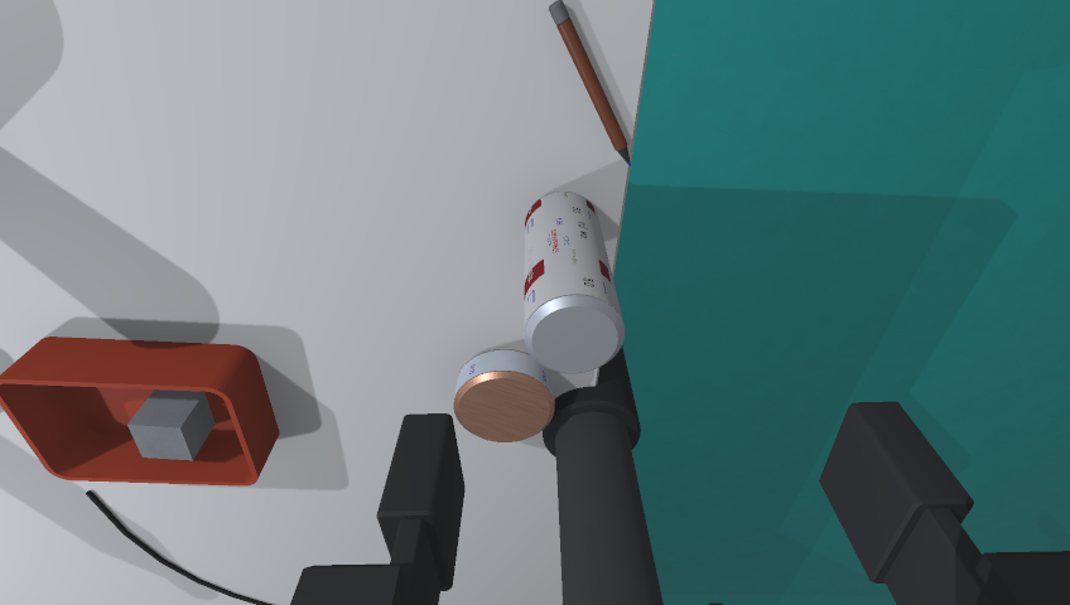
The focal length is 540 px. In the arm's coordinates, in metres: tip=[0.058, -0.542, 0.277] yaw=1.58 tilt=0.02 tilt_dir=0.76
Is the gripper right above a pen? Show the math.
Pen: at (589, 77)
Spot straight below the gripper: (565, 91)
Offset right in the picture ~ 0.014 m
Offset up in the picture ~ 0.009 m
Picture right, in the arm's axes = (cos(yaw), sin(yaw)) = (cos(1.58), sin(1.58)) = (-0.009, 1.000)
Picture up, in the arm's axes = (-sin(yaw), cos(yaw)) = (-1.000, -0.009)
Move = offset right * picture right + offset up * picture up = 0.014 * (-0.009, 1.000) + 0.009 * (-1.000, -0.009) = (-0.009, 0.014) m
Goal = tip + move = (0.058, -0.542) + (-0.009, 0.014) = (0.049, -0.528) m
Length of the move = sqrt((-0.009)**2 + 0.014**2) = 0.017 m
Lined up (within 0.02 m)? 0.017 < 0.02, so yes
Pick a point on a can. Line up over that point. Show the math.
Can: at (568, 286)
Spot straight below the gripper: (565, 91)
Offset right in the picture ~ -0.006 m
Offset up in the picture ~ -0.066 m
Picture right, in the arm's axes = (cos(yaw), sin(yaw)) = (cos(1.58), sin(1.58)) = (-0.009, 1.000)
Picture up, in the arm's axes = (-sin(yaw), cos(yaw)) = (-1.000, -0.009)
Move = offset right * picture right + offset up * picture up = -0.006 * (-0.009, 1.000) + (-0.066) * (-1.000, -0.009) = (0.066, -0.005) m
Goal = tip + move = (0.058, -0.542) + (0.066, -0.005) = (0.124, -0.547) m
Length of the move = sqrt(0.066**2 + (-0.005)**2) = 0.066 m
Lined up before moving (within 0.02 m)? 0.066 >= 0.02, so no
